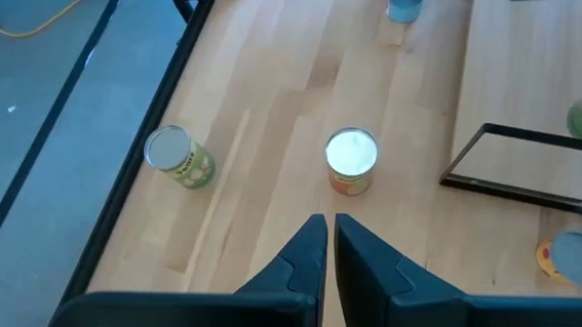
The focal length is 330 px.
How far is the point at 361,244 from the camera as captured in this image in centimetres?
8.1

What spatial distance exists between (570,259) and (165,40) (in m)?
1.859

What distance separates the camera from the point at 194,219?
524mm

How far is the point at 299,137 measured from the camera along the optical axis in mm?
547

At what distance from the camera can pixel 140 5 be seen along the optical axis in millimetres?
1893

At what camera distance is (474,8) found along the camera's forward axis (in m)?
0.529

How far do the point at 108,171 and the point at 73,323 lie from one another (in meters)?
1.718

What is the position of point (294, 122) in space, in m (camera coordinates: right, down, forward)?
(0.005, -0.068, 0.557)

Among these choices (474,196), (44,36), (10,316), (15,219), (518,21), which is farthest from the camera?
(44,36)

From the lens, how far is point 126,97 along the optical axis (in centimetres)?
167.4

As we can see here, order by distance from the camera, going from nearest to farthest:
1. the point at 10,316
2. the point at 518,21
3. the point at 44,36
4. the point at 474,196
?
the point at 474,196
the point at 518,21
the point at 10,316
the point at 44,36

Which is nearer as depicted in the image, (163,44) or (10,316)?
(10,316)

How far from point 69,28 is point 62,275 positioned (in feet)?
4.541

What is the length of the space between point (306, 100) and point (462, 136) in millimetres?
249

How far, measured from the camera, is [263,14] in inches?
25.57

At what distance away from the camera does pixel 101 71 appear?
1.765m

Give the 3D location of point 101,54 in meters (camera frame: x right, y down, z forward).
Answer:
(-1.023, -0.585, 1.806)

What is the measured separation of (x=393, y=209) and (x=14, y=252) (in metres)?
1.741

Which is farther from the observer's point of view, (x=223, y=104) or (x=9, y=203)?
(x=9, y=203)

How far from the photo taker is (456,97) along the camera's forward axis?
0.529m

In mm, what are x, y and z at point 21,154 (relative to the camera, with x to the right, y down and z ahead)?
(-1348, -45, 1664)

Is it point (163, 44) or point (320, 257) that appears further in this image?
point (163, 44)

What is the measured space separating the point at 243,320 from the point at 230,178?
1.682 feet
